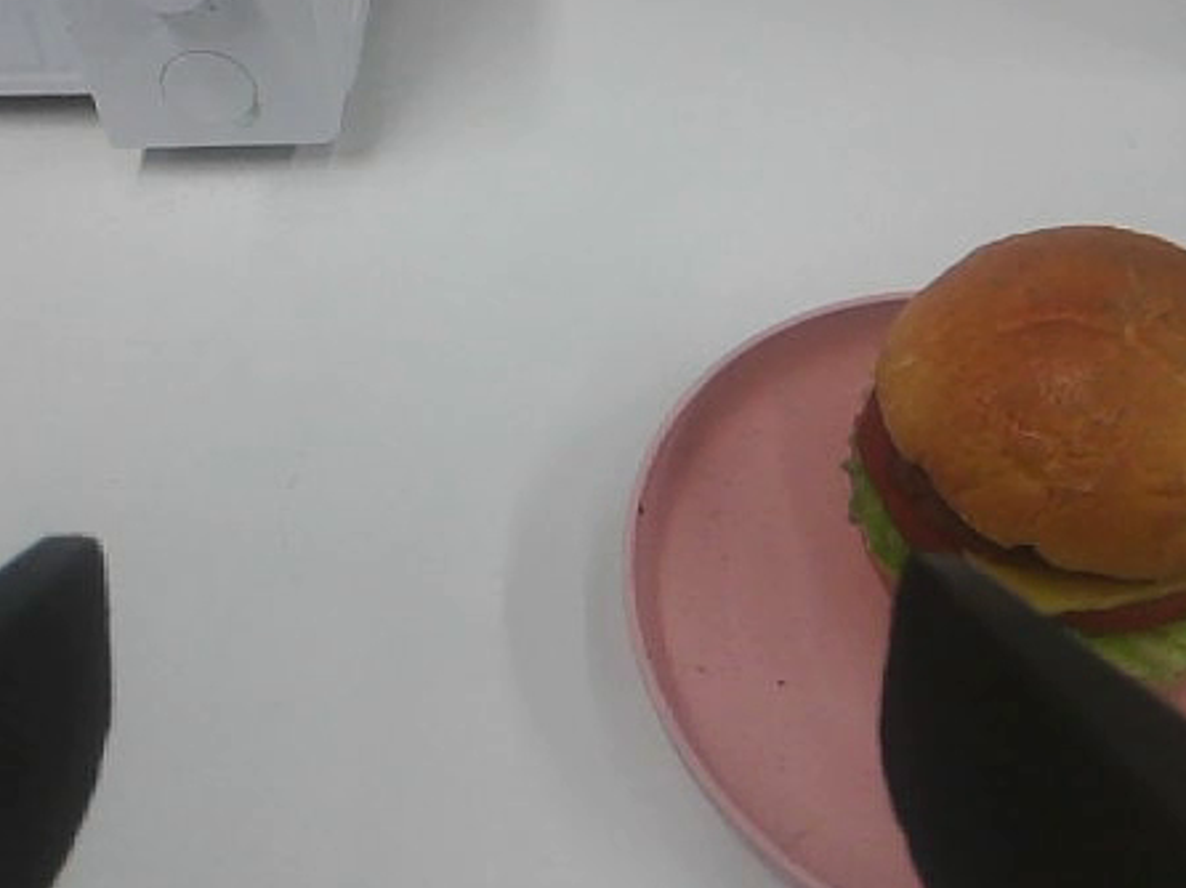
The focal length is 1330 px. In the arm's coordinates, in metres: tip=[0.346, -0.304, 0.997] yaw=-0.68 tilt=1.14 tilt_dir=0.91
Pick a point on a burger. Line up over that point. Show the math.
Burger: pixel (1094, 432)
Where the gripper would land: below the image
Gap right in the image ≈ 0.136 m
Gap up in the image ≈ 0.134 m
Image right, in the arm's axes = (cos(yaw), sin(yaw)) = (cos(-0.68), sin(-0.68)) = (0.778, -0.629)
Image up, in the arm's axes = (-sin(yaw), cos(yaw)) = (0.629, 0.778)
Move = gap right × image right + gap up × image up = 0.136 × (0.778, -0.629) + 0.134 × (0.629, 0.778) = (0.190, 0.019) m
Target = tip + move = (0.346, -0.304) + (0.190, 0.019) = (0.536, -0.285) m
Length of the move = √(0.190² + 0.019²) = 0.191 m
Already lined up (within 0.02 m)? 0.191 ≥ 0.02, so no
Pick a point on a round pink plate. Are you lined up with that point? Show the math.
Round pink plate: pixel (745, 604)
Where the gripper would land: below the image
Gap right in the image ≈ 0.063 m
Gap up in the image ≈ 0.141 m
Image right, in the arm's axes = (cos(yaw), sin(yaw)) = (cos(-0.68), sin(-0.68)) = (0.778, -0.629)
Image up, in the arm's axes = (-sin(yaw), cos(yaw)) = (0.629, 0.778)
Move = gap right × image right + gap up × image up = 0.063 × (0.778, -0.629) + 0.141 × (0.629, 0.778) = (0.138, 0.070) m
Target = tip + move = (0.346, -0.304) + (0.138, 0.070) = (0.484, -0.234) m
Length of the move = √(0.138² + 0.070²) = 0.155 m
Lined up (within 0.02 m)? 0.155 ≥ 0.02, so no
